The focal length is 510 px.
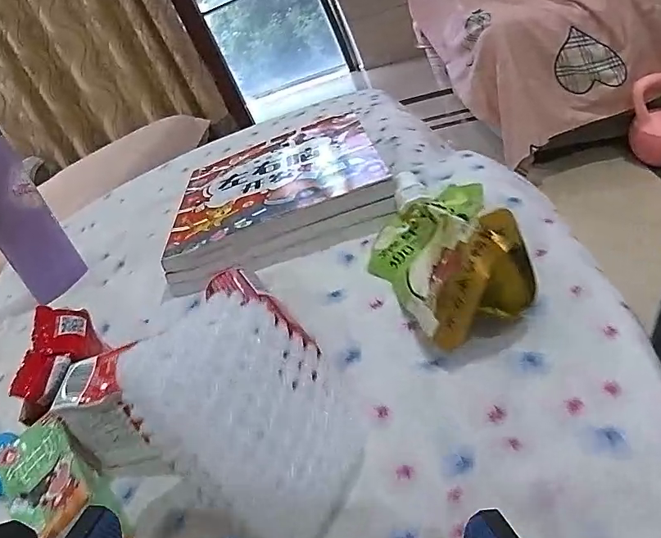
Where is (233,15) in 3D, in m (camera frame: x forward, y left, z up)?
(3.286, 0.638, 1.868)

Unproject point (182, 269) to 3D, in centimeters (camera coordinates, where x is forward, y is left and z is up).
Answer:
(32.1, 9.6, 0.2)

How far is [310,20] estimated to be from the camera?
10.838 feet

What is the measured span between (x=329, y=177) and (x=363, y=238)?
0.058 meters

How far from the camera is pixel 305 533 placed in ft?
0.496

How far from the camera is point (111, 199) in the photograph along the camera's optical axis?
0.634m

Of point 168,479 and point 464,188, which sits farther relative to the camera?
point 464,188

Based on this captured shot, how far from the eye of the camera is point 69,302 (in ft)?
1.329

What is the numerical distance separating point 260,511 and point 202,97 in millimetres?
2207

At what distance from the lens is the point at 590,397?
160mm

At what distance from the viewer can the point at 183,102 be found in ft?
6.897

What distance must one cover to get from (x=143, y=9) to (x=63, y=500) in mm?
2190

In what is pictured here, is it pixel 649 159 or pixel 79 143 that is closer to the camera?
pixel 649 159

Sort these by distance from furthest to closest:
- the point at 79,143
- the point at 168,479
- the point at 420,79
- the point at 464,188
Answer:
the point at 420,79 > the point at 79,143 > the point at 464,188 > the point at 168,479

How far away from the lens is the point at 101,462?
21.3cm

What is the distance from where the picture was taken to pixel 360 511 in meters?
0.158

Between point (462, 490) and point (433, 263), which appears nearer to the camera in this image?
point (462, 490)

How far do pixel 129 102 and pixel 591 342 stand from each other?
2334mm

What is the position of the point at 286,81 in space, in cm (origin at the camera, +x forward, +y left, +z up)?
(356.1, 29.7, 140.1)

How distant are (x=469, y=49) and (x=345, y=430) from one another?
141.3cm

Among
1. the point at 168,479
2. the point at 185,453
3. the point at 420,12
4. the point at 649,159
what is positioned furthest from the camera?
the point at 420,12

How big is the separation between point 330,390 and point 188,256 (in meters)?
0.176

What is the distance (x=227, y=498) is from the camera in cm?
13.8
